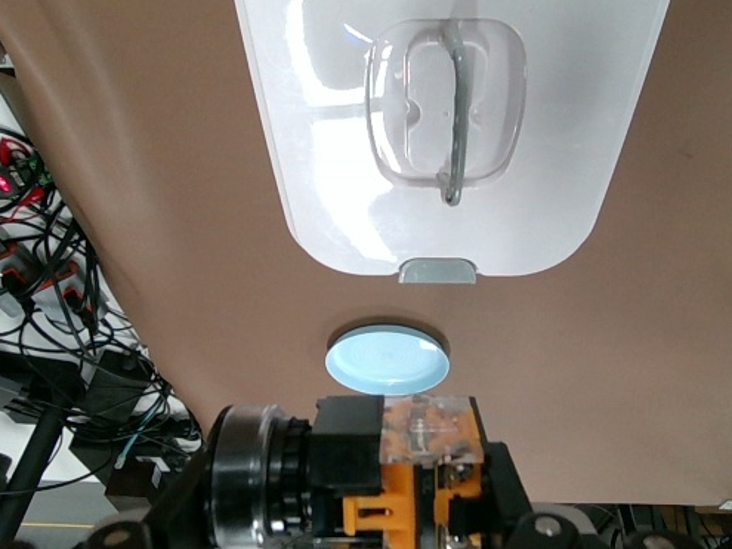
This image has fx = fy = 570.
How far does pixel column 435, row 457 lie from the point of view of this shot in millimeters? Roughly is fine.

131

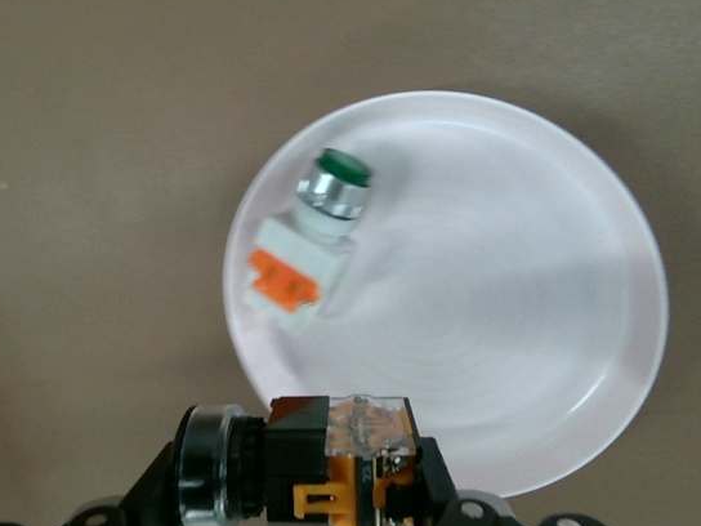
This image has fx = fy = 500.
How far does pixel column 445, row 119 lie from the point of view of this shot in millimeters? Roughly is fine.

201

